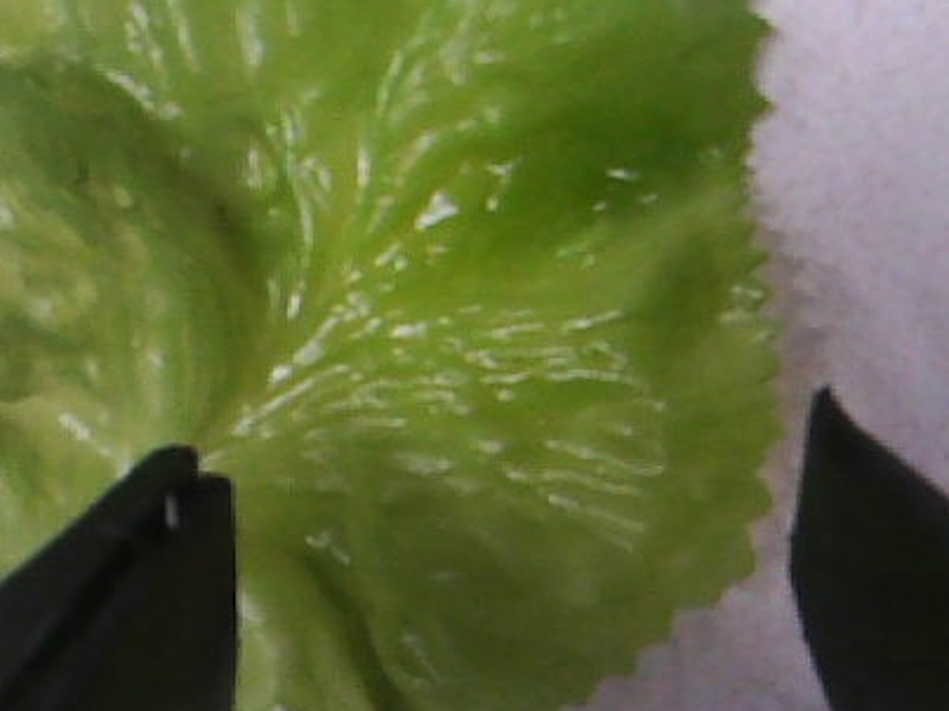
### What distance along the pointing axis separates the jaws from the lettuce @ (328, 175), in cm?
4.5 cm

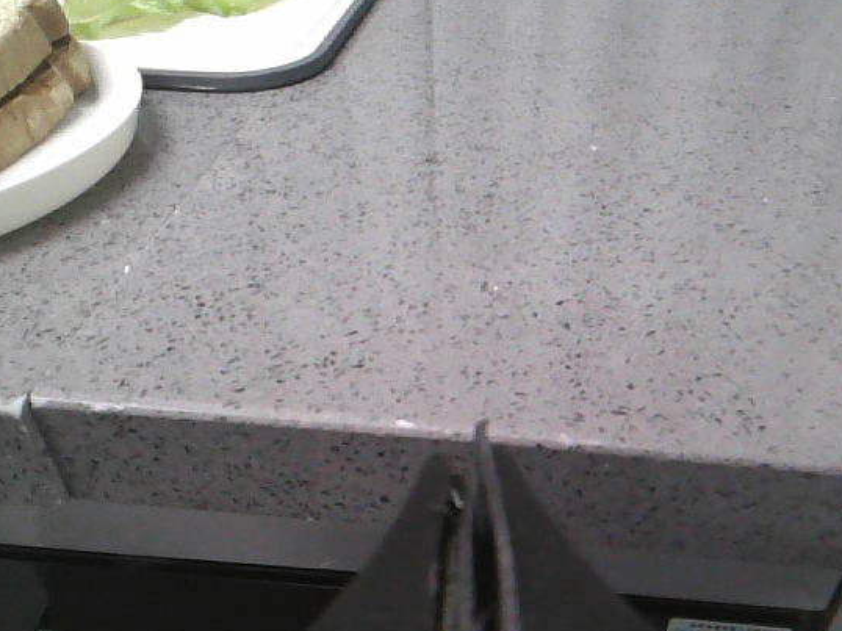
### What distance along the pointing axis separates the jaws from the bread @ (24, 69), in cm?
20.5 cm

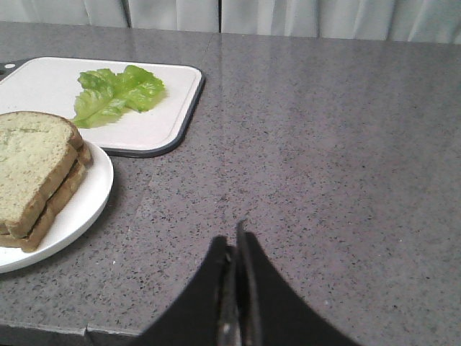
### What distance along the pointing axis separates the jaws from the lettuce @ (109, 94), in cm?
39.6 cm

